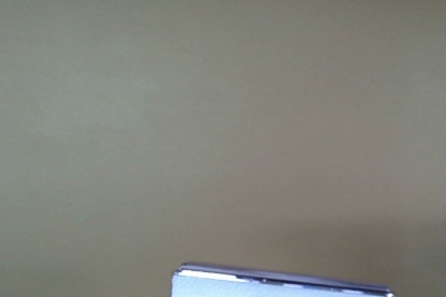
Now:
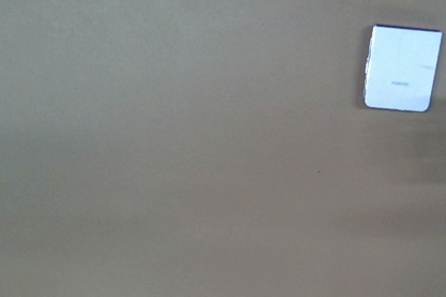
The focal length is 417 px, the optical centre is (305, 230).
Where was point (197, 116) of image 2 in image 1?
[263, 217]
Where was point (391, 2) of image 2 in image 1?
out of view
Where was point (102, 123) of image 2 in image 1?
[153, 227]
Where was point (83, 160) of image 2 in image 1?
[124, 268]
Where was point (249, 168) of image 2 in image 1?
[314, 271]
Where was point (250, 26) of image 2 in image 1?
[324, 129]
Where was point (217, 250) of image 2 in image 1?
out of view
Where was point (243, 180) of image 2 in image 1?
hidden
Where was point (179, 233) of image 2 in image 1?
out of view
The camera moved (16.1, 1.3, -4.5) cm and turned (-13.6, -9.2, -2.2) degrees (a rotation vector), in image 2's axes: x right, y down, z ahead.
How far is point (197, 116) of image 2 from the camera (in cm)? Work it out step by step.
Same point in image 1: (263, 217)
Lens distortion: small
Corrected for the turn = (263, 217) rotated by (13.6, 9.2, 2.2) degrees = (333, 115)
Parallax in x = 333 - 197 = 136 px
Pixels from centre = 333 - 305 = 28 px
Depth = (focal length * move right - pixels from centre * move ahead) / parallax = (417 * 16.1 - 28 * (-4.5)) / 136 = (6713.7 - (-126)) / 136 = 6839.7 / 136 = 50.3 cm
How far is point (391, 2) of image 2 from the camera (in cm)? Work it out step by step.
Same point in image 1: out of view, so can't triangulate
Depth ~ 44.5 cm
